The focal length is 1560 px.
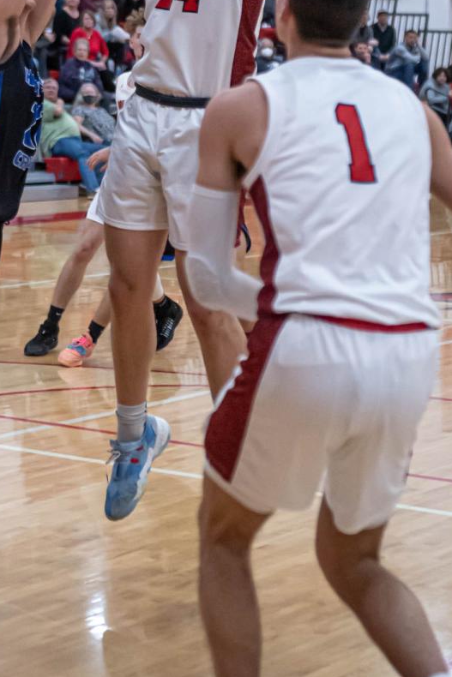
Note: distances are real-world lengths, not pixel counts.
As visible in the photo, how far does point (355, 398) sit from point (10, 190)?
69.4 inches

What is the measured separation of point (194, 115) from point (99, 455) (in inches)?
74.2

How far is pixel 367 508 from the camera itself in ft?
9.27

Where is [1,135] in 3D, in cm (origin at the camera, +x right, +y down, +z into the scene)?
(-59, -53, 408)

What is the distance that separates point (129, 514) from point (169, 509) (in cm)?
42

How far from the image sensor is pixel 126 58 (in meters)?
19.1

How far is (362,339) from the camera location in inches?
106

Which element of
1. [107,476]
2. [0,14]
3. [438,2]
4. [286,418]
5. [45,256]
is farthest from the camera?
[438,2]

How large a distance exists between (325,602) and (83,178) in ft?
41.1

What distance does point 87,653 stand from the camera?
3930 millimetres

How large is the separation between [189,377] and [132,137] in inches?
122

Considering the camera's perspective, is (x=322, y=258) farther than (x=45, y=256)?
No

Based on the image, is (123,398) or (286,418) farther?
(123,398)

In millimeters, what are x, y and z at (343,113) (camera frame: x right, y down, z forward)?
(209, -400, 2757)

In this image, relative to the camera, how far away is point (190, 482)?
18.4 ft

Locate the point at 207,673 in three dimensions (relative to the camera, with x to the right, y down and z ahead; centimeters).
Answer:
(-4, 81, 385)

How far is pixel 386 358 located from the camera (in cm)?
270

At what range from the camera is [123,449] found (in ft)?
15.4

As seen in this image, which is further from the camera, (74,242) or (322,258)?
(74,242)

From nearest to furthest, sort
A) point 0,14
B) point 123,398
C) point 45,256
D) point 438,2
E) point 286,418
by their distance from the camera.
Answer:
point 286,418 → point 0,14 → point 123,398 → point 45,256 → point 438,2

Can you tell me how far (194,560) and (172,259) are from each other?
6733 millimetres

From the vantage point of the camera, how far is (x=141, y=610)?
168 inches

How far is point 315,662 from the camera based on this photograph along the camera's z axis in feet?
12.7
